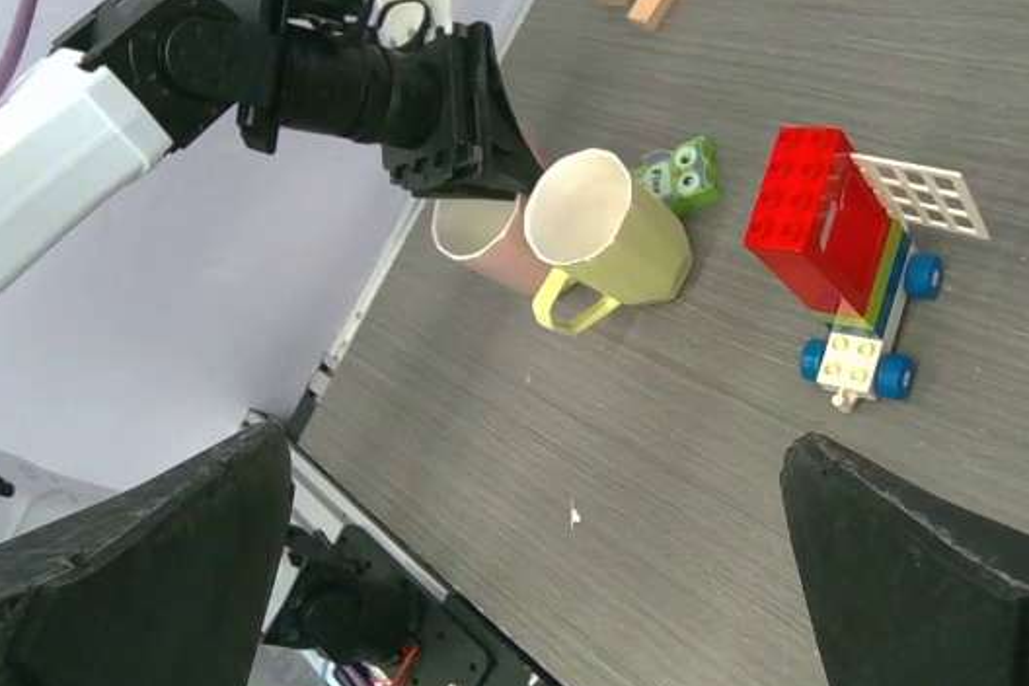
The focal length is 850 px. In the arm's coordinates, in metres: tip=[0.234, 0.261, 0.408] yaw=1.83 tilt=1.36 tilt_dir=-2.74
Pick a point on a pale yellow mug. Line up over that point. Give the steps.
Pale yellow mug: pixel (605, 232)
Where the gripper would land: (963, 641)
Gap right in the picture ≈ -0.151 m
Gap up in the picture ≈ 0.257 m
Picture right, in the arm's axes = (cos(yaw), sin(yaw)) = (cos(1.83), sin(1.83)) = (-0.256, 0.967)
Picture up, in the arm's axes = (-sin(yaw), cos(yaw)) = (-0.967, -0.256)
Move = gap right × picture right + gap up × picture up = -0.151 × (-0.256, 0.967) + 0.257 × (-0.967, -0.256) = (-0.210, -0.212) m
Target = tip + move = (0.234, 0.261) + (-0.210, -0.212) = (0.024, 0.049) m
Length of the move = √((-0.210)² + (-0.212)²) = 0.298 m
Already lined up (within 0.02 m)? 0.298 ≥ 0.02, so no
